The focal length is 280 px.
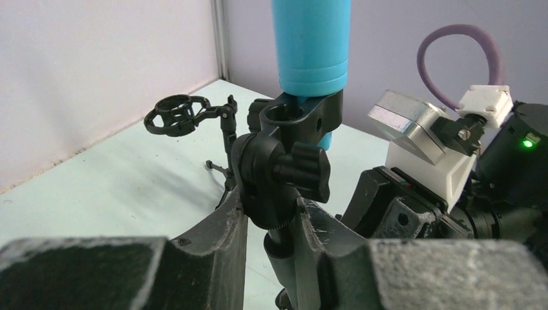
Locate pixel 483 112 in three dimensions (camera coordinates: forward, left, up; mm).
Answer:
(143, -107, 22)

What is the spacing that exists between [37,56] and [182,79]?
1.120ft

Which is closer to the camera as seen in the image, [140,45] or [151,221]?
[151,221]

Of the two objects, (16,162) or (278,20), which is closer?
(278,20)

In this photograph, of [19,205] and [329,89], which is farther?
[19,205]

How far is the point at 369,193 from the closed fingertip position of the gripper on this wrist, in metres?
0.081

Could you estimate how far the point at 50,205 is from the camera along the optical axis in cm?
48.9

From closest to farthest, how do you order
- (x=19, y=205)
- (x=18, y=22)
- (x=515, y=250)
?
(x=515, y=250) < (x=18, y=22) < (x=19, y=205)

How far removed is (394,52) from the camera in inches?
23.69

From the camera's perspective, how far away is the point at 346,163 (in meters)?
0.594

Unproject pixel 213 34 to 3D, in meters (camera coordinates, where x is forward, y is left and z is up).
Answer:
(0.824, 0.186, 0.360)

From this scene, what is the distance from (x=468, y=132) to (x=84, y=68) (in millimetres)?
667

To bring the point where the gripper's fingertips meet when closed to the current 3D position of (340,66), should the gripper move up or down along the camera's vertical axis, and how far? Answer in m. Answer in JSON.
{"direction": "up", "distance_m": 0.058}

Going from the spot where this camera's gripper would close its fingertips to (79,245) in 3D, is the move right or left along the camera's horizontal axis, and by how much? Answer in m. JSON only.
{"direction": "left", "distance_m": 0.022}

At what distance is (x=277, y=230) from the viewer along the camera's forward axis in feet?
0.408

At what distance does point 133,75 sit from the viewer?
0.661 metres

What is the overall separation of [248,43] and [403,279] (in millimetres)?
858

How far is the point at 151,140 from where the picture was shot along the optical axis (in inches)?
24.98

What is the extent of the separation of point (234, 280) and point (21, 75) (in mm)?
621

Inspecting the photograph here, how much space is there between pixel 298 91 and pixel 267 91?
0.765m

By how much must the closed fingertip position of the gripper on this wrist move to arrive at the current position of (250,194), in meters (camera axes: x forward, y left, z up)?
(-0.041, 0.008, 0.004)

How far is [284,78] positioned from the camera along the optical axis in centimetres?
12.6

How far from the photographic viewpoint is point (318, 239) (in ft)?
0.250

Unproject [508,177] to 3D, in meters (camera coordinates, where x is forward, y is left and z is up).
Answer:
(0.185, -0.157, -0.015)

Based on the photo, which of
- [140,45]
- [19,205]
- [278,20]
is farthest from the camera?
[140,45]

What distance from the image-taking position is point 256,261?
42.2 centimetres

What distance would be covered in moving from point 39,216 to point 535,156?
0.649 meters
